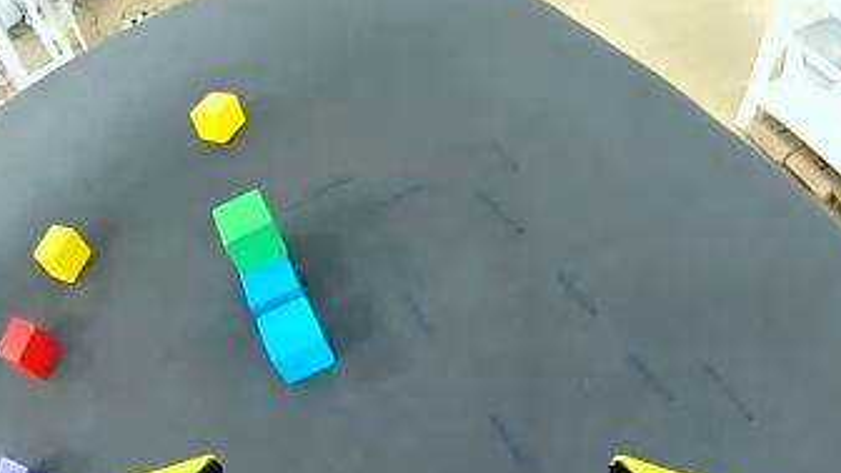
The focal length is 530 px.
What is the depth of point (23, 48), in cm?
241.0
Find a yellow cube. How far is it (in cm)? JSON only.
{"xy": [63, 249], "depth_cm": 32.5}
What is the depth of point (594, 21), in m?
1.86
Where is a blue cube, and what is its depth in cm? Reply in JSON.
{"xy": [294, 336], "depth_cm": 26.5}
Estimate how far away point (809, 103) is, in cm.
117.1
